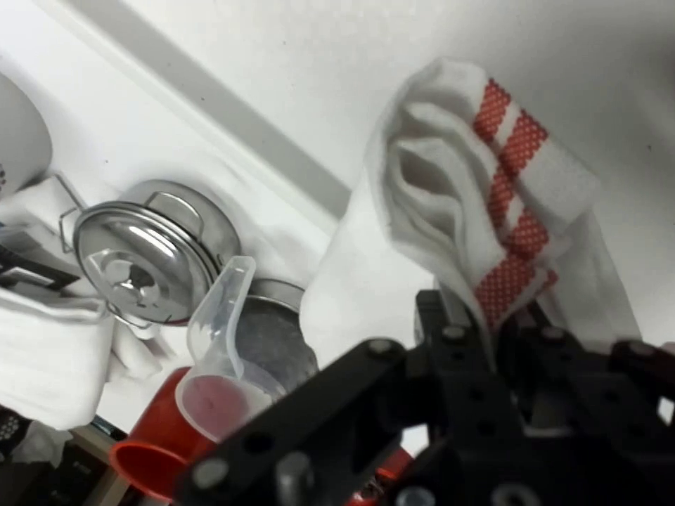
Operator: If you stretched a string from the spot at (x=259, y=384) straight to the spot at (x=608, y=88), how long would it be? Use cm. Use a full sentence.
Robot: Measured point to point, the spot at (x=259, y=384) and the spot at (x=608, y=88) are 24.5 cm apart.
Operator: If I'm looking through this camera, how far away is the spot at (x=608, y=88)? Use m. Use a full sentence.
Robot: Seen from the camera, the spot at (x=608, y=88) lies at a depth of 0.223 m.
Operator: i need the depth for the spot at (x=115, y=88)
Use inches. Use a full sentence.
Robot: The spot at (x=115, y=88) sits 12.1 in from the camera.
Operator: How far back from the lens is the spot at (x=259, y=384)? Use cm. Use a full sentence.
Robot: From the lens, the spot at (x=259, y=384) is about 31.4 cm away.
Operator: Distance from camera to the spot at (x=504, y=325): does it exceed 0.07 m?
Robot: yes
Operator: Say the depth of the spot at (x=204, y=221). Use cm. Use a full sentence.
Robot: Measured from the camera, the spot at (x=204, y=221) is 31.9 cm away.
